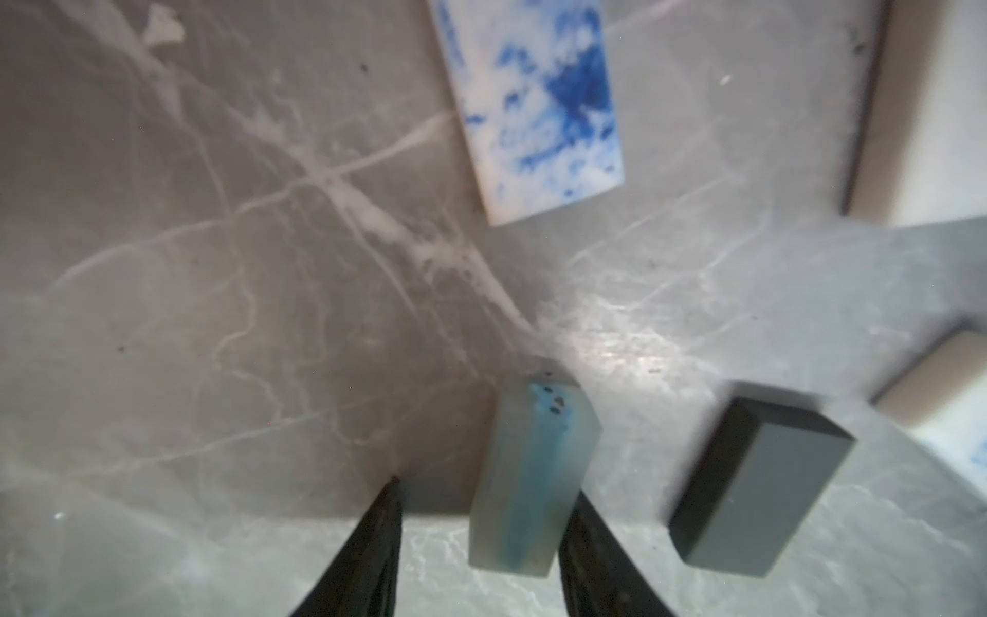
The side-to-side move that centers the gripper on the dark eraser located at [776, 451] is 6.8 centimeters right.
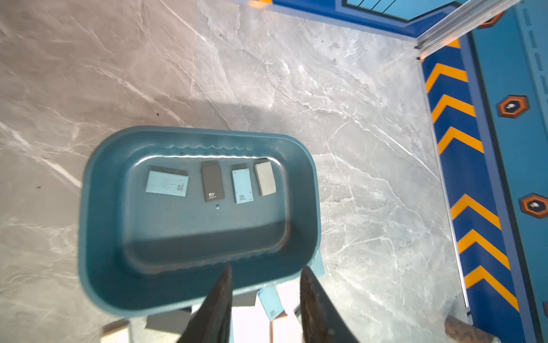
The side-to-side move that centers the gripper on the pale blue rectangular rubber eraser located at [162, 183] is 12.9 centimeters left.
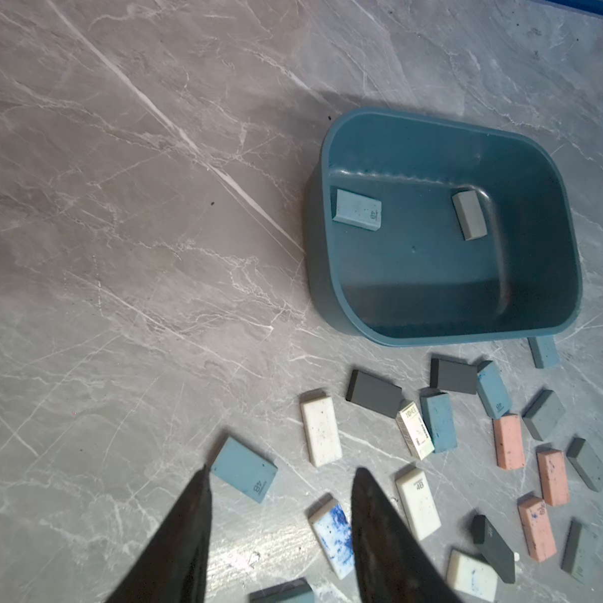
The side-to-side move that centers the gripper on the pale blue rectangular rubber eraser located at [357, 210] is 6.3 centimeters right.
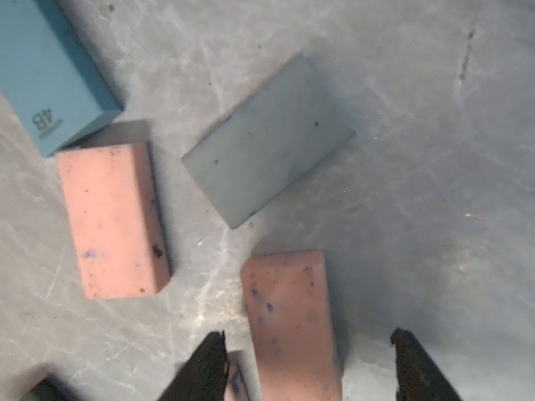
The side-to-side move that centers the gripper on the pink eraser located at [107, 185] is 6.0 centimeters left.
